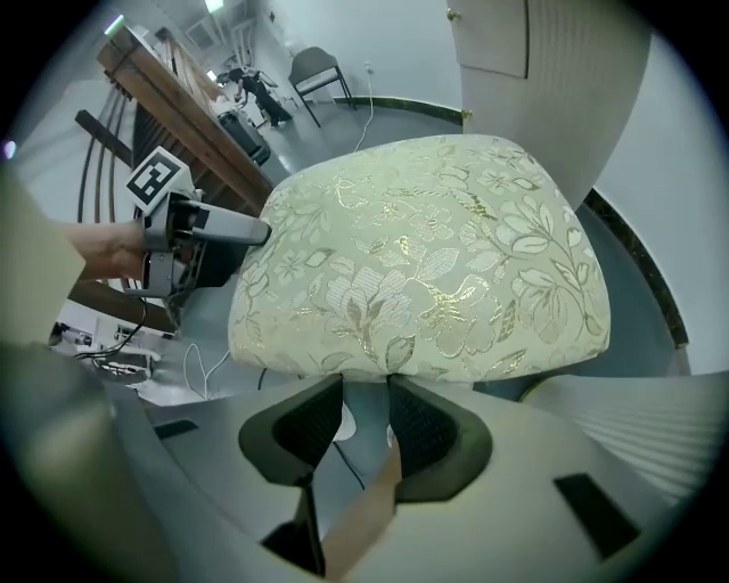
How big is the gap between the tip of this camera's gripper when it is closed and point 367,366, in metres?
0.009

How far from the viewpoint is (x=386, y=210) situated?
0.14 meters

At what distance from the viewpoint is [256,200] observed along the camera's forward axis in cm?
84.9

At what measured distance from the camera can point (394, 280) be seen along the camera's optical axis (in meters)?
0.12

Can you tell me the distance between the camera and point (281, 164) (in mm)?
1418

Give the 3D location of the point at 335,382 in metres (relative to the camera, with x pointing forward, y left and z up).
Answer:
(0.093, 0.018, -0.053)

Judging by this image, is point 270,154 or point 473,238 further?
point 270,154

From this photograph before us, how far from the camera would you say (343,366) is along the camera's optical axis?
4.35 inches

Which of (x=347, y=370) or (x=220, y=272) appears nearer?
(x=347, y=370)

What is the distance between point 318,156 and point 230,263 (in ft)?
4.94

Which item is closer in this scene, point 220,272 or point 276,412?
point 276,412

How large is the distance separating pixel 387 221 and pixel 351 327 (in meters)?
0.09

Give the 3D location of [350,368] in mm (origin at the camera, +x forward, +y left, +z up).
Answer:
(110, 10, -52)

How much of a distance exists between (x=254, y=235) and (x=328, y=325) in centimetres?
12.8

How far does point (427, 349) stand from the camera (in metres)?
0.10

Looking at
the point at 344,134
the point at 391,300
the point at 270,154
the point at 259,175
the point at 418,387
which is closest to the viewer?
the point at 418,387

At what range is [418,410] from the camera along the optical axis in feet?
0.25

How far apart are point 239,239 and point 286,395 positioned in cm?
16.2

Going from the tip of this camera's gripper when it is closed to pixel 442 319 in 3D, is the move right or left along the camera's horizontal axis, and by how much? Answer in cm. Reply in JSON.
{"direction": "right", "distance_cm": 5.7}

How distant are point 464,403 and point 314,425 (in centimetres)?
7.3

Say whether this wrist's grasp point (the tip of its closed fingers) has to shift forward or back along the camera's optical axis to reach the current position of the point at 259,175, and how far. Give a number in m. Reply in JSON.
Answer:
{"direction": "forward", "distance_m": 0.650}

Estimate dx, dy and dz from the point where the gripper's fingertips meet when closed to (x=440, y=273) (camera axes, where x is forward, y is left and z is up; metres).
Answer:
(0.004, -0.057, 0.065)

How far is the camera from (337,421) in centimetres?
9.3

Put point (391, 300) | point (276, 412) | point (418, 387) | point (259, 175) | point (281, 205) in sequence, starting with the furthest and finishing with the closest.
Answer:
1. point (259, 175)
2. point (281, 205)
3. point (391, 300)
4. point (418, 387)
5. point (276, 412)

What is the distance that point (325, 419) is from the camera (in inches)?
3.20

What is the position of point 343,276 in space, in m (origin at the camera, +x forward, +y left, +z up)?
(0.124, 0.016, 0.011)
